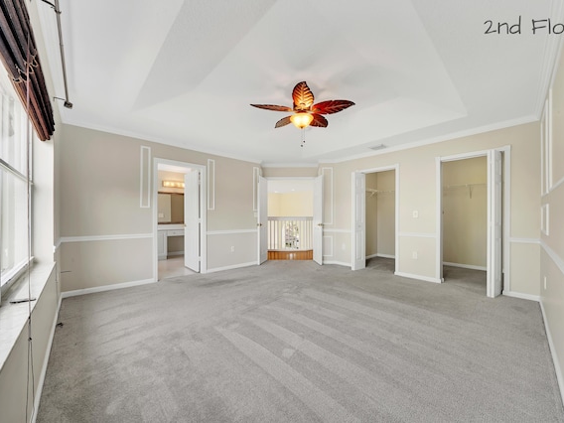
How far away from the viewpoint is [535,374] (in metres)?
1.70

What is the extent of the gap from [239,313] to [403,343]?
5.59 ft

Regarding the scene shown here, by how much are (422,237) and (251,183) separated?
3.60 metres

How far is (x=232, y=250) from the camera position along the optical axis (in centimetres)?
530

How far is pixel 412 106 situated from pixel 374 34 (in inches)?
73.7

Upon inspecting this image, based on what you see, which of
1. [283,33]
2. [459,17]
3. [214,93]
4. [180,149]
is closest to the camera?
[459,17]

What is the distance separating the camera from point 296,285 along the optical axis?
3.93 m

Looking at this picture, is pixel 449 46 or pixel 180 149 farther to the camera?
pixel 180 149

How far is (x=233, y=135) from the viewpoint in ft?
13.8

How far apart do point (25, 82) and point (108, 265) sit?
310cm

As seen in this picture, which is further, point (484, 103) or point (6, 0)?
point (484, 103)

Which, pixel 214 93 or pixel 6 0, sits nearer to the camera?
pixel 6 0

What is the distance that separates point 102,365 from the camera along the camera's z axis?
75.7 inches

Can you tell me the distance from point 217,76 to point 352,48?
1397mm

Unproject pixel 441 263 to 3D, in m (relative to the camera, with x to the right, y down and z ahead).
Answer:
(2.67, 0.87, 4.05)

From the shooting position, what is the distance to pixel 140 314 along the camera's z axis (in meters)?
2.89

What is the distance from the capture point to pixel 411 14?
1.67 meters

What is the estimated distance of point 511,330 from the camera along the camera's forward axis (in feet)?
7.72

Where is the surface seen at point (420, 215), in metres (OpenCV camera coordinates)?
(2.44, 0.08, 4.27)

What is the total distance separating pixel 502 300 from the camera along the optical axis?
314cm

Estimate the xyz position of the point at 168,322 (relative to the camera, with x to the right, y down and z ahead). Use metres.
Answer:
(-1.19, 1.17, 2.67)

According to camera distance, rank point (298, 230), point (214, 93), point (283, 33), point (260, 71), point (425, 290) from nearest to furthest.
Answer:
point (283, 33) → point (260, 71) → point (214, 93) → point (425, 290) → point (298, 230)

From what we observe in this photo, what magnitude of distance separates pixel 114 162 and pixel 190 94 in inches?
71.2
